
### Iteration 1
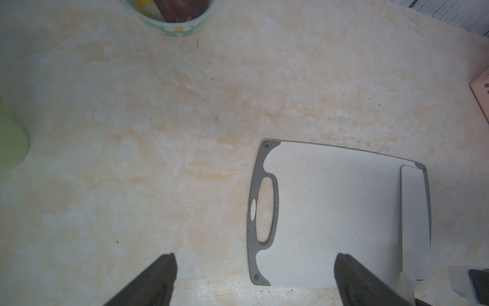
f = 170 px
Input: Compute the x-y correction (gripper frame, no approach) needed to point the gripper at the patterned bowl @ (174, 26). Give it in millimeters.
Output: 85 mm left and 126 mm up
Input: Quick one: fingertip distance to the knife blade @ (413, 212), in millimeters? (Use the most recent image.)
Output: 373 mm

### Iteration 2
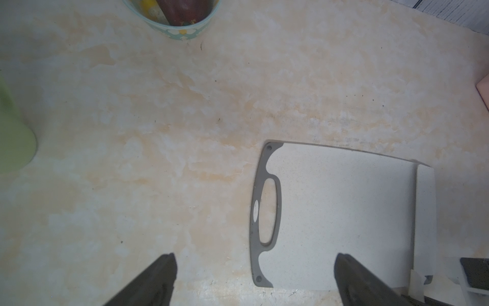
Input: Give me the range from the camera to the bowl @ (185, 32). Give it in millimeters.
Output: 206 mm
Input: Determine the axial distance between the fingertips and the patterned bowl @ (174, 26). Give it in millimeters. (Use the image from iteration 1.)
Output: 178 mm

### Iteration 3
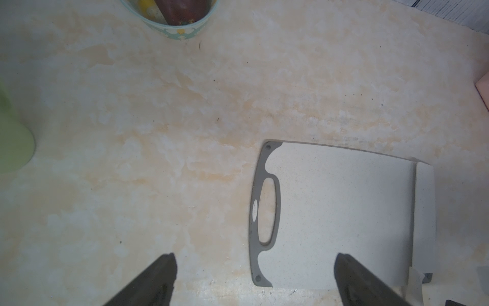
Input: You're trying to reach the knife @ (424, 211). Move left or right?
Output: right
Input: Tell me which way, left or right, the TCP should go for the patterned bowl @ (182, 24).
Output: left
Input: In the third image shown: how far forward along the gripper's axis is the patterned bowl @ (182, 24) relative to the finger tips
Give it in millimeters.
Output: 194 mm
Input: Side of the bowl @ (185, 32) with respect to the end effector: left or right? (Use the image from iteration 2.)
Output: left
